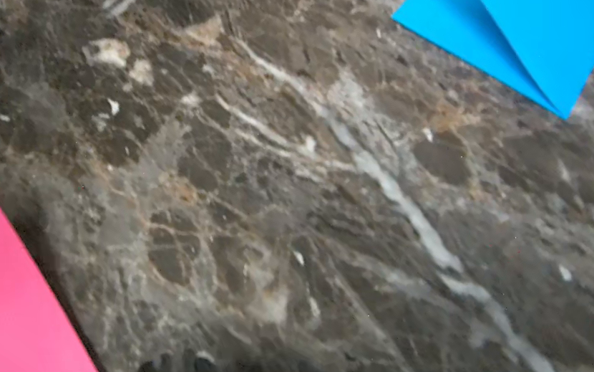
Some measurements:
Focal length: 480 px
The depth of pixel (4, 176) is 129 mm.
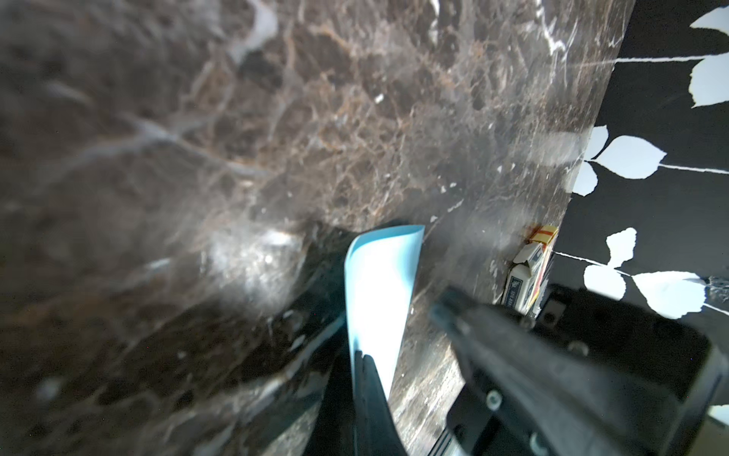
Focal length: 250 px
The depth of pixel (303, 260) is 69 mm.
